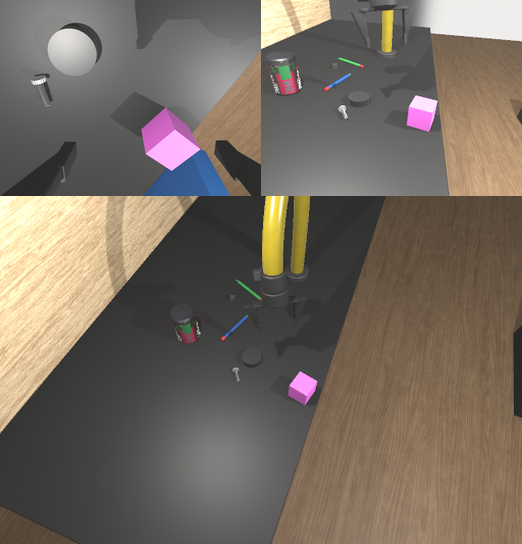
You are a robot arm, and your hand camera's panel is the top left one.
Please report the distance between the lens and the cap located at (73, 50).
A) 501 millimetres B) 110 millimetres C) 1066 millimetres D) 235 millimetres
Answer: D
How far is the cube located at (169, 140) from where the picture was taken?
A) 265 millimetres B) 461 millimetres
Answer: A
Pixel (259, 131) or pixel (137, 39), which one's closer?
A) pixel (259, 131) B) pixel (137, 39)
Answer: B
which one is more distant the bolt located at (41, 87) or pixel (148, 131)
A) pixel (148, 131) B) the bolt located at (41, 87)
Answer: A
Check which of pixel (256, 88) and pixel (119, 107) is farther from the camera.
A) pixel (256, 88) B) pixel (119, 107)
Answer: A
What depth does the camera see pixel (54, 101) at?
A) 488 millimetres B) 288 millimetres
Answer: B
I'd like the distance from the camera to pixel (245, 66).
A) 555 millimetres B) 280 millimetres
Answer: B
